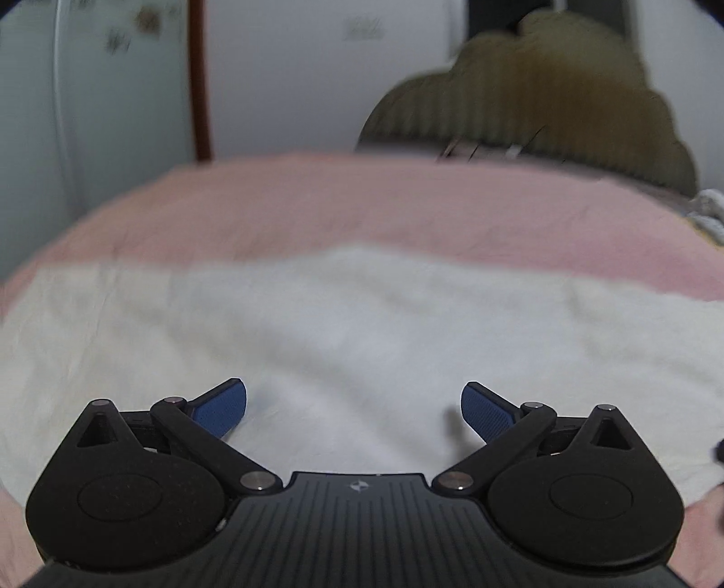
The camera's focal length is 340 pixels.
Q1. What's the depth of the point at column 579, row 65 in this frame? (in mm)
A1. 1020 mm.

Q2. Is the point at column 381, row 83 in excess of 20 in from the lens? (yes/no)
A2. Yes.

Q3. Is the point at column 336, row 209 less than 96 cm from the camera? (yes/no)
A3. Yes.

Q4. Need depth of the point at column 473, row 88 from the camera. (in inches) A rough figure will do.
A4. 46 in.

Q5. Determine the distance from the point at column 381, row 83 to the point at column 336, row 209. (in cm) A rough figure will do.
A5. 118 cm.

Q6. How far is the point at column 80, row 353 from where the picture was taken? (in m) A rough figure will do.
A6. 0.16 m.

